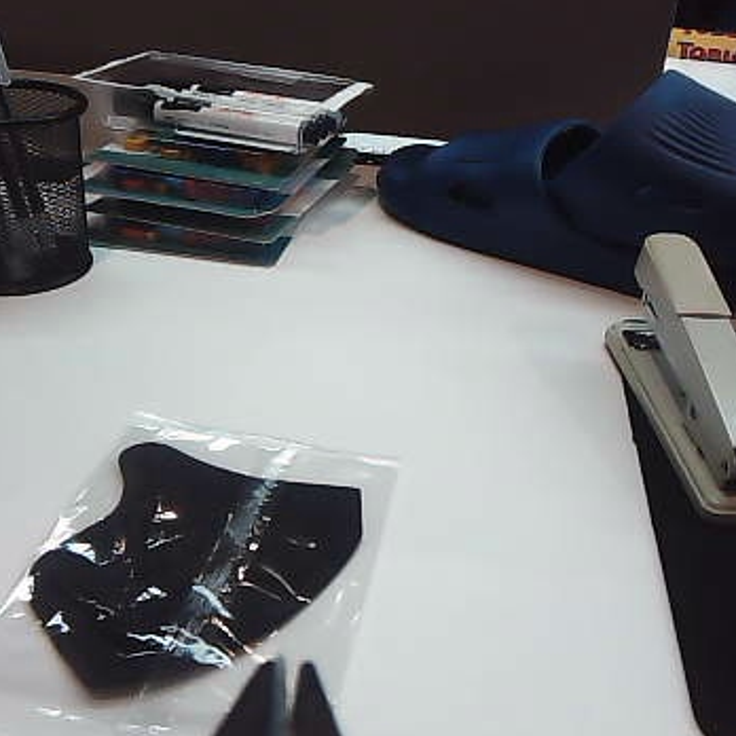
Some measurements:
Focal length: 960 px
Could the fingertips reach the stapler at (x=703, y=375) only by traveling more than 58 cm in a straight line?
No.
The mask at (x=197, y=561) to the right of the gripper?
No.
